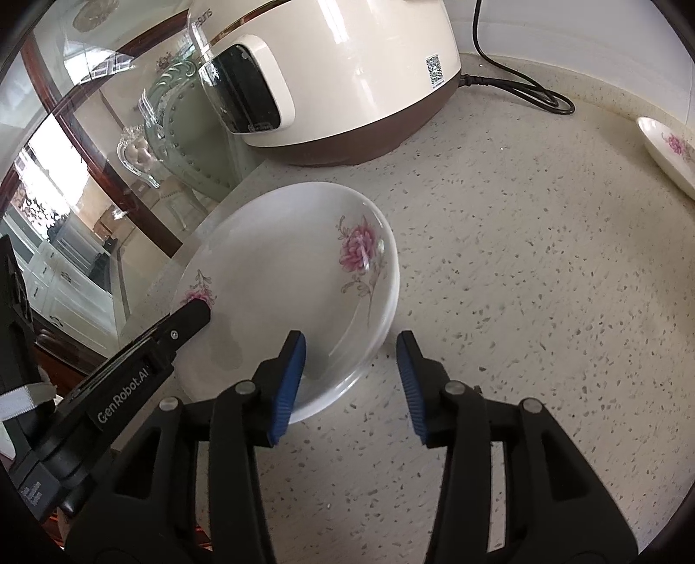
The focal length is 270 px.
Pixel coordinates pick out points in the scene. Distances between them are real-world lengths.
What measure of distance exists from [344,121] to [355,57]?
0.05 m

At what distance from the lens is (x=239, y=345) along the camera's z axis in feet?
0.45

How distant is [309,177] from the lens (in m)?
0.23

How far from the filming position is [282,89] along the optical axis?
0.442 feet

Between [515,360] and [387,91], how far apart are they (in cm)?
17.7

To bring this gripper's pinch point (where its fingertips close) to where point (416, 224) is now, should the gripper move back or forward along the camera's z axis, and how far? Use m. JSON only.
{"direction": "forward", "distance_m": 0.032}

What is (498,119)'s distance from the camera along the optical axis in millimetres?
205

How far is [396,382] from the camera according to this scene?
0.11 m

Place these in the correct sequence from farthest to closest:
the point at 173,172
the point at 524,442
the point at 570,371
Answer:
the point at 173,172
the point at 570,371
the point at 524,442

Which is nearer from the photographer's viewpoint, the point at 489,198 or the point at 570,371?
the point at 570,371

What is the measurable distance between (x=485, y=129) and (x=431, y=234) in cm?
14.2

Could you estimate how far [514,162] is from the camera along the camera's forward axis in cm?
16.6

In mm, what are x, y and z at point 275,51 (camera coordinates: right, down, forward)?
(-46, -132, 113)

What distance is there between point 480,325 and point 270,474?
0.421 feet

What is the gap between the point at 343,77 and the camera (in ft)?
0.44

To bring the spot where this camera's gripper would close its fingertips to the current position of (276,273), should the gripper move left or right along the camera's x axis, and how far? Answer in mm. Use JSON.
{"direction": "left", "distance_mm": 47}

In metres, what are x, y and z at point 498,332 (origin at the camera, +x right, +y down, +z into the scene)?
(0.069, 0.028, 0.110)

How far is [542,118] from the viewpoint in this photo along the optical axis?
0.19 m

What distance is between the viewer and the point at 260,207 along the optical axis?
161 mm

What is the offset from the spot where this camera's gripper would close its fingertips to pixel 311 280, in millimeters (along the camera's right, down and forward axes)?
(-24, -33, 18)

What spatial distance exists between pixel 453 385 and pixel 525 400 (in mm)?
26

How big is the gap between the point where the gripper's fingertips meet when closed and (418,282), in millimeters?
47

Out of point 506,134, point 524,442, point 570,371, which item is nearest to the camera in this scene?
point 524,442

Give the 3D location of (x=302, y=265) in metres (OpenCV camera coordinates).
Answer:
(-0.028, -0.005, 0.153)

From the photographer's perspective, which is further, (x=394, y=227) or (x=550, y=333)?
(x=394, y=227)

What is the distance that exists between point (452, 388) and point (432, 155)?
18.3 cm
